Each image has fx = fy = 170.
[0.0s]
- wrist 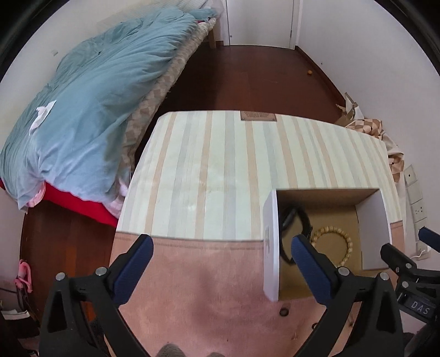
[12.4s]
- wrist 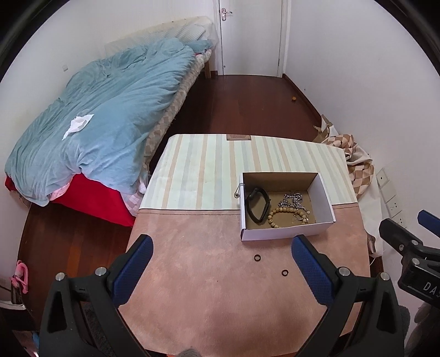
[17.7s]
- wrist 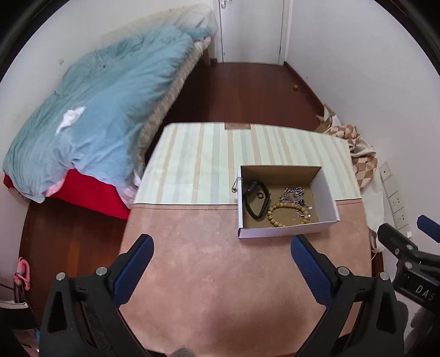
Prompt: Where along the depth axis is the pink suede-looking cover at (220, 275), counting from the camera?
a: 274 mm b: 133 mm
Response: a

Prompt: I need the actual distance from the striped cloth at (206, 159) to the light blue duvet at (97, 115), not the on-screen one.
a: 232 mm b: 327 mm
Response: b

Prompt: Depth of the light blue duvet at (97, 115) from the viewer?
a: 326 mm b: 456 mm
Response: a

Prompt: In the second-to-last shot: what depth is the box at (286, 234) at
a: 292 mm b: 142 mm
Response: a

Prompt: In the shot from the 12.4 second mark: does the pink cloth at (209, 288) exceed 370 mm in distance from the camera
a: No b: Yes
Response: a

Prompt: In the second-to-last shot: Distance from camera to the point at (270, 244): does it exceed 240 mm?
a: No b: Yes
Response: b

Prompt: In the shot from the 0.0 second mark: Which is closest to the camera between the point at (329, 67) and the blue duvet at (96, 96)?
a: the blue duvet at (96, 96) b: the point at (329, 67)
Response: a

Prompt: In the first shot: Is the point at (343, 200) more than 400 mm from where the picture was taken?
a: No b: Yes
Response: a

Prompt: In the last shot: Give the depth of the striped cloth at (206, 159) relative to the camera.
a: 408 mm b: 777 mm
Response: a

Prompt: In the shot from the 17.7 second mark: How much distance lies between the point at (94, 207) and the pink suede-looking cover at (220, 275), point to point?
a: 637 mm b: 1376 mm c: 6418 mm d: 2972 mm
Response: a

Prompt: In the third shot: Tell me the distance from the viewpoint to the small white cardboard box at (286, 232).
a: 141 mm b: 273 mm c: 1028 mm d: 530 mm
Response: b

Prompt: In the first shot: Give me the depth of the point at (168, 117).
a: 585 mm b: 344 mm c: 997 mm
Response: b

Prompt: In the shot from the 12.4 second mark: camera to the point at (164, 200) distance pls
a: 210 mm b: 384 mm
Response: b

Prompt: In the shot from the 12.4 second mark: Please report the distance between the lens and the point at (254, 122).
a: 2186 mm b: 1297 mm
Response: b

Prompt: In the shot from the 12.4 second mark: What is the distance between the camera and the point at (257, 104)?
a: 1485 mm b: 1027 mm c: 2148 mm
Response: a

